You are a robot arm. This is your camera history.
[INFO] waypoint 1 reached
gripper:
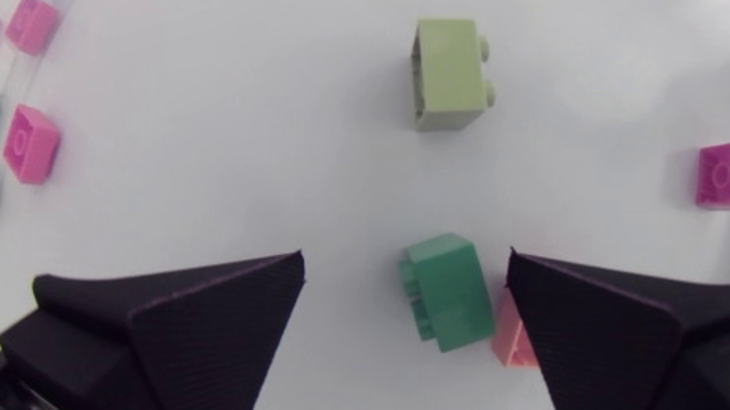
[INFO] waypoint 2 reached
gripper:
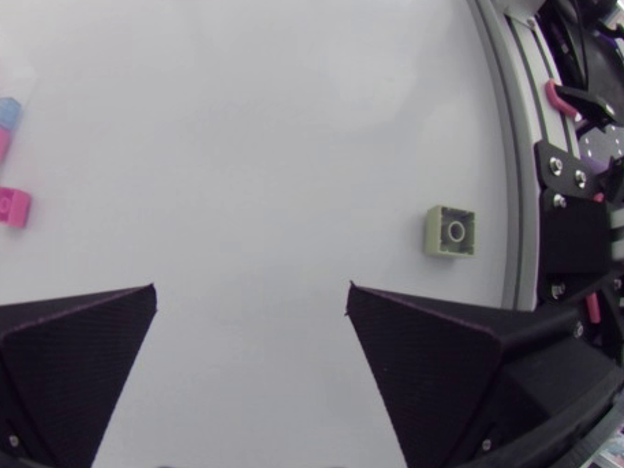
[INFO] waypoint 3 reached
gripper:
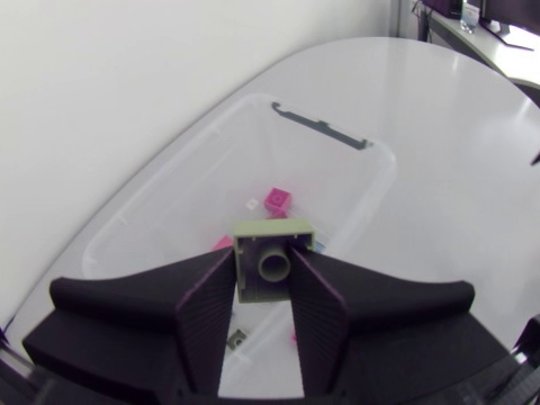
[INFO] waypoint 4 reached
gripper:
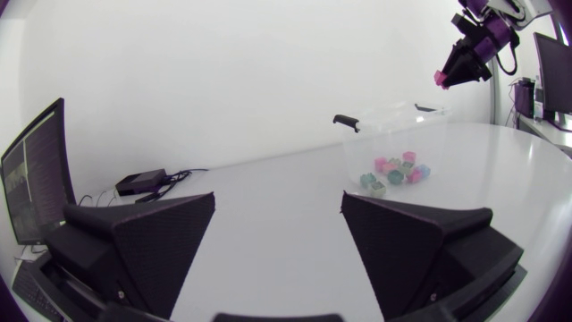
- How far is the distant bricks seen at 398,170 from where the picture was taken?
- about 386 mm
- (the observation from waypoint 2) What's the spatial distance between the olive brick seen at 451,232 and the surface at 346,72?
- about 145 mm
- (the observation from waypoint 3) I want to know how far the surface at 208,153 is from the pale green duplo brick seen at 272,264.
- about 204 mm
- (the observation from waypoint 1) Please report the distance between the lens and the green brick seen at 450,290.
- about 102 mm
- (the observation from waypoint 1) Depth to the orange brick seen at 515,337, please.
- about 110 mm
